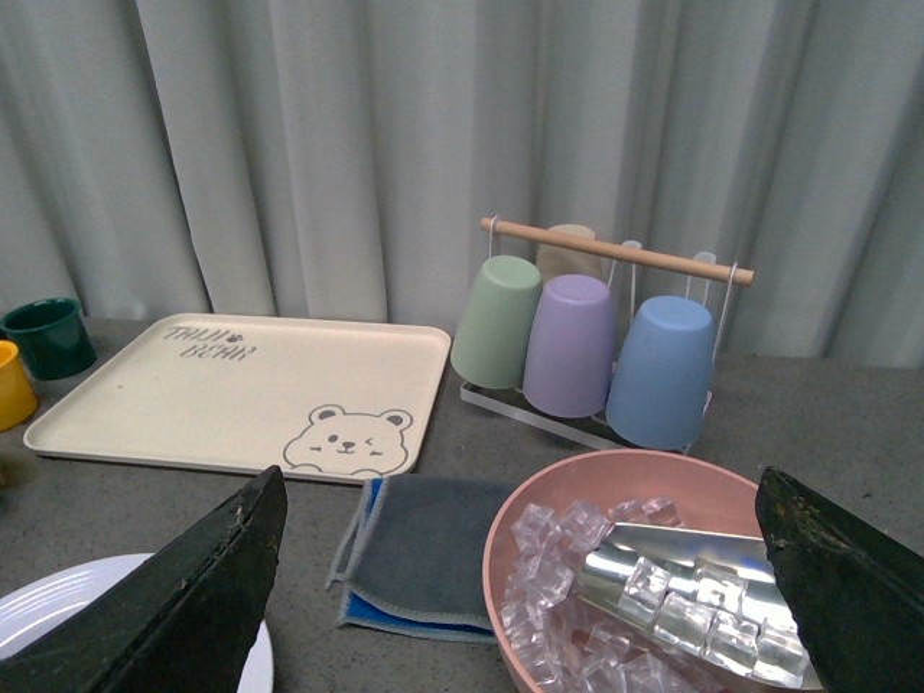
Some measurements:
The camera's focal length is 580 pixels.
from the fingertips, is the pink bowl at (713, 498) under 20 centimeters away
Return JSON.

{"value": false}

